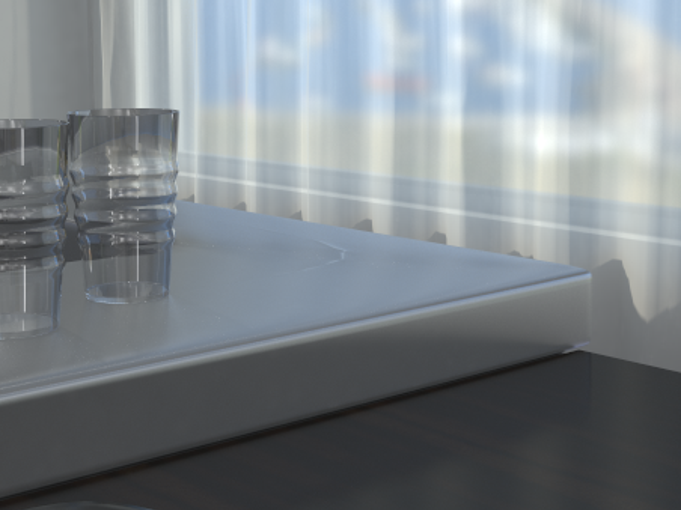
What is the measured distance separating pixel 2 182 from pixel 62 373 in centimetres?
12

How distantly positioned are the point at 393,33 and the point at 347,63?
0.28 metres

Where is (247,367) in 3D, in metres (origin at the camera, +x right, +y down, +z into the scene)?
(-0.05, 0.06, 0.75)

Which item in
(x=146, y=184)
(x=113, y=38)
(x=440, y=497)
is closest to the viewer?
(x=440, y=497)

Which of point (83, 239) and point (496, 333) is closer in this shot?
point (83, 239)

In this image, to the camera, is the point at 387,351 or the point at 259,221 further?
the point at 259,221

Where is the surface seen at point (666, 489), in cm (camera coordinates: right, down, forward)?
(16, 12, 67)

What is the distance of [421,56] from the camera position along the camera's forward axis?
158 inches

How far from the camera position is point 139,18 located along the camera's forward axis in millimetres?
5115

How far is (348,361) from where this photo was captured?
80 cm

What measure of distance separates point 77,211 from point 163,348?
0.15m

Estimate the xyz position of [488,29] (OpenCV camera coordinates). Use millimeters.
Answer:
(419, -638, 3759)

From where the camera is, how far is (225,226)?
115 cm

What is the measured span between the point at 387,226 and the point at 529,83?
683 millimetres

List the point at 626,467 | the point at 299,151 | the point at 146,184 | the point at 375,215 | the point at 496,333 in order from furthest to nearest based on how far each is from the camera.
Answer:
the point at 299,151 → the point at 375,215 → the point at 496,333 → the point at 146,184 → the point at 626,467

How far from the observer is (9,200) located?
0.72 m

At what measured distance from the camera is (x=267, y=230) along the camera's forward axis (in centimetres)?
112

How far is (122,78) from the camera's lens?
5.20m

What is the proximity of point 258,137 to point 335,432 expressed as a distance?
3832mm

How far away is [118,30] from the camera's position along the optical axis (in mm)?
5174

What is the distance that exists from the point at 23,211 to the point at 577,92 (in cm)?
297

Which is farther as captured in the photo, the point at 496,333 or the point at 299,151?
the point at 299,151

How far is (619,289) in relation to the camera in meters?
3.61
